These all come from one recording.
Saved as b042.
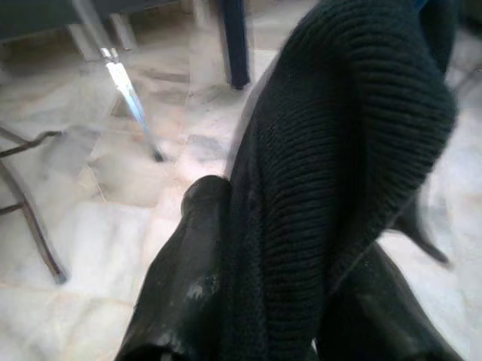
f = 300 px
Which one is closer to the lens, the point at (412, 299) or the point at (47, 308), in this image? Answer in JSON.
{"value": "point at (412, 299)"}
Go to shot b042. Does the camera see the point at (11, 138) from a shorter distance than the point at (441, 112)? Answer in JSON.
{"value": false}
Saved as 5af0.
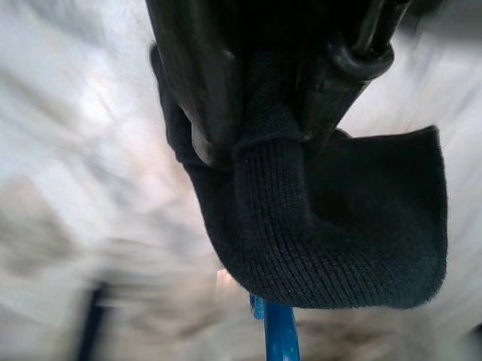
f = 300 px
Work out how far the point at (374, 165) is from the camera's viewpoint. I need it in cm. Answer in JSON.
{"value_cm": 10.0}
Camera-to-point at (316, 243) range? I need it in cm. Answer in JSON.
{"value_cm": 6.2}
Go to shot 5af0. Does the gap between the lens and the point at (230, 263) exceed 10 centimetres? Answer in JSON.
{"value": false}
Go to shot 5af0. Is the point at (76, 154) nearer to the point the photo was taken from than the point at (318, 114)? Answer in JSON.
{"value": false}
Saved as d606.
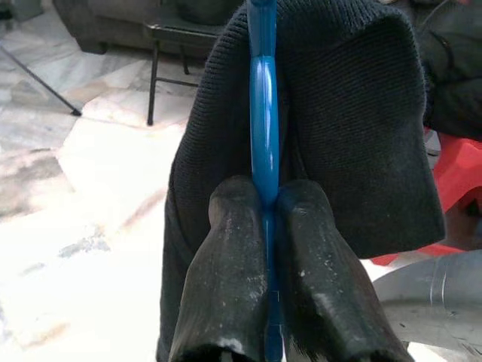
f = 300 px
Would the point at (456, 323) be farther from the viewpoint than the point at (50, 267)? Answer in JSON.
{"value": false}
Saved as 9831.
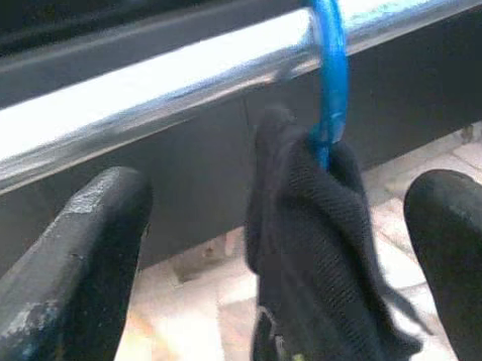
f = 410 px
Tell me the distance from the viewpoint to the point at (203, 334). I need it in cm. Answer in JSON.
{"value_cm": 88.1}
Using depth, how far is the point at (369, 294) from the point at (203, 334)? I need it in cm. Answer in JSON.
{"value_cm": 85.8}
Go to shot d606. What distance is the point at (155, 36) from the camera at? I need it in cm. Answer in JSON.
{"value_cm": 94.3}
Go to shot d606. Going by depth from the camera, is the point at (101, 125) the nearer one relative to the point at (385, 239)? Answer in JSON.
{"value": false}
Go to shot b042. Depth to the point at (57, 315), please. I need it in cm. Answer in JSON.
{"value_cm": 75.6}
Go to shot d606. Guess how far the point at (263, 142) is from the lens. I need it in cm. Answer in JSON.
{"value_cm": 9.0}
